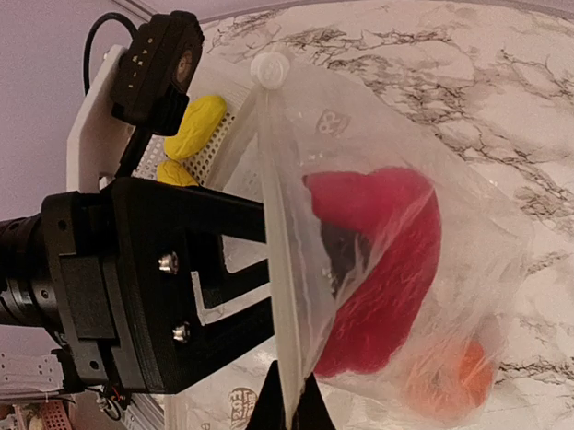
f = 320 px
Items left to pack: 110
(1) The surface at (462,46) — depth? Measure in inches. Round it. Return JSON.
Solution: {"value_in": 11}
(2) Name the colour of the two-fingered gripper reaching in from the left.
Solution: The gripper is black.
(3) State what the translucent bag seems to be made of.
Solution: Thin, flexible plastic
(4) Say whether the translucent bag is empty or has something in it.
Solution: The bag has items in it.
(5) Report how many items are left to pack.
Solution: There are 110 items left to pack.
